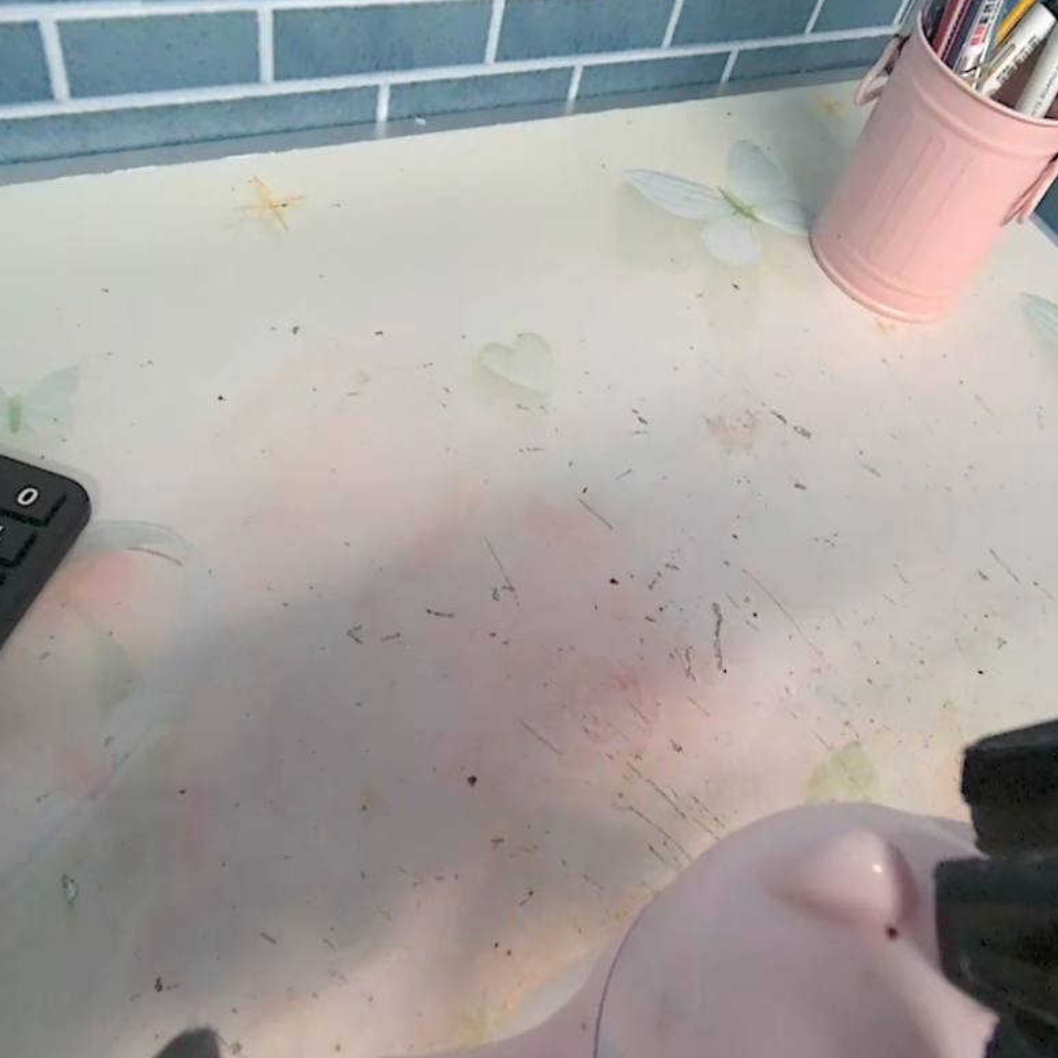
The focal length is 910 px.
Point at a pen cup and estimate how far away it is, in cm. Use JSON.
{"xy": [953, 162], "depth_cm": 42.8}
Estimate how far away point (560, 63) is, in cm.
53.2
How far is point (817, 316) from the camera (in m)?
0.48
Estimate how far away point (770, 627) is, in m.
0.36
